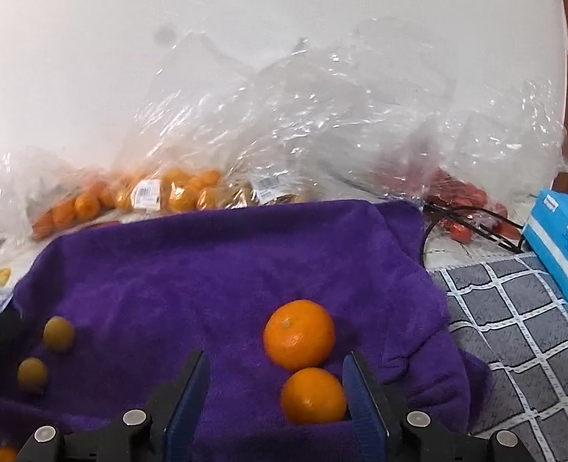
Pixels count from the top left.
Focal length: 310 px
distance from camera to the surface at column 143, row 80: 386 millimetres.
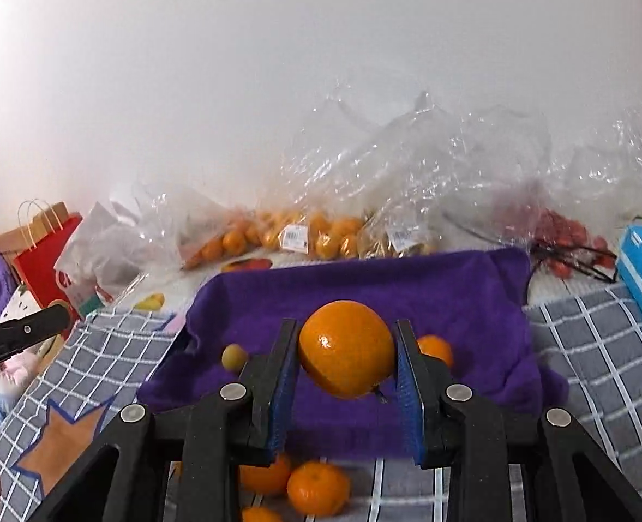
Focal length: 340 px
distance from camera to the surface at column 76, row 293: 715 millimetres.
